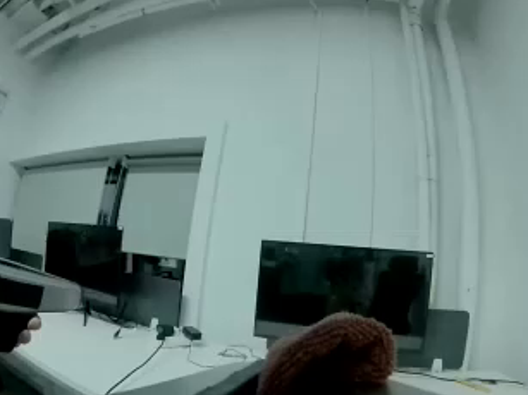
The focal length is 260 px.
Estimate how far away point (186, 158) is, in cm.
153.7
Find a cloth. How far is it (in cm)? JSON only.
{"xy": [325, 354], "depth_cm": 8.7}
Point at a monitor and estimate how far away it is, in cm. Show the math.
Pixel: (344, 289)
Endpoints: (259, 287), (428, 301)
Apparent span = sqrt((428 - 259)^2 + (301 - 287)^2) = 170 px
Physical span: about 60.6 cm
Distance = focal length * physical span / apparent span = 260 * 60.6 / 170 = 92.7 cm
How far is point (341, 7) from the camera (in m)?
1.37
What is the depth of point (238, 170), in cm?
128.8
